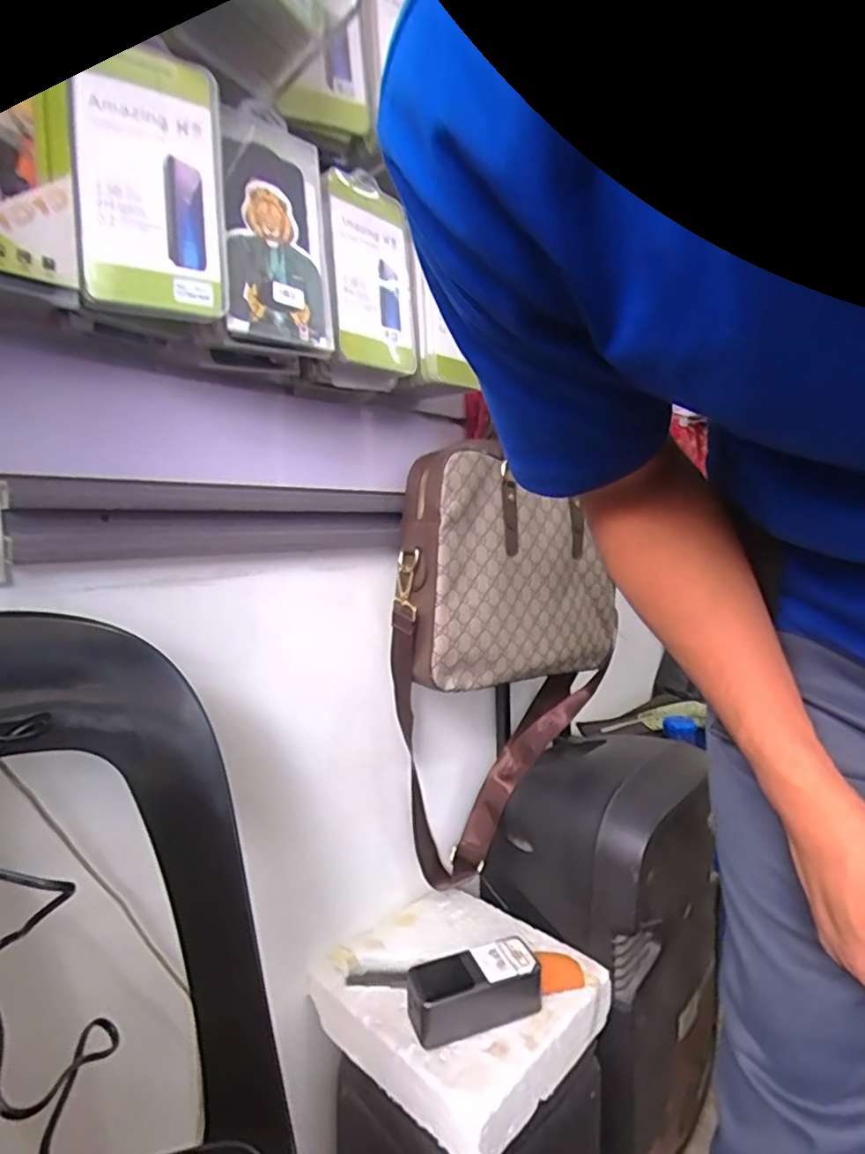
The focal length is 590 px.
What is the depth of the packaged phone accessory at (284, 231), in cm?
47.6
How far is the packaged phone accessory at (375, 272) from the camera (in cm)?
56.2
